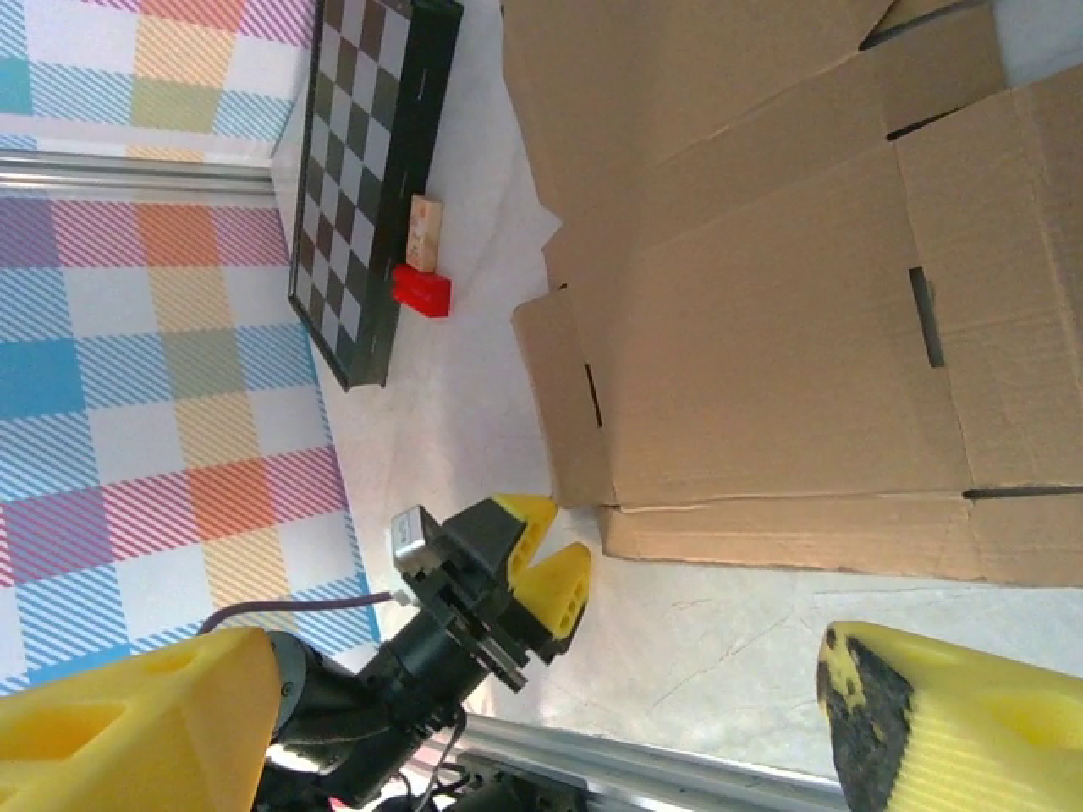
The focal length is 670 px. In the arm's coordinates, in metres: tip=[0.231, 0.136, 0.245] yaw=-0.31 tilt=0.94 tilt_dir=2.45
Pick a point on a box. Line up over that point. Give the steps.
Box: pixel (802, 342)
Going straight down, the gripper lands at: (1064, 440)
Gap right in the picture ~ -0.102 m
Gap up in the picture ~ 0.033 m
Picture right, in the arm's axes = (cos(yaw), sin(yaw)) = (cos(-0.31), sin(-0.31)) = (0.952, -0.305)
Picture up, in the arm's axes = (-sin(yaw), cos(yaw)) = (0.305, 0.952)
Move = gap right * picture right + gap up * picture up = -0.102 * (0.952, -0.305) + 0.033 * (0.305, 0.952) = (-0.087, 0.063) m
New position = tip + move = (0.231, 0.136) + (-0.087, 0.063) = (0.144, 0.199) m
Distance to move = sqrt((-0.087)**2 + 0.063**2) = 0.107 m
Lined up already (within 0.02 m)? 0.107 >= 0.02, so no
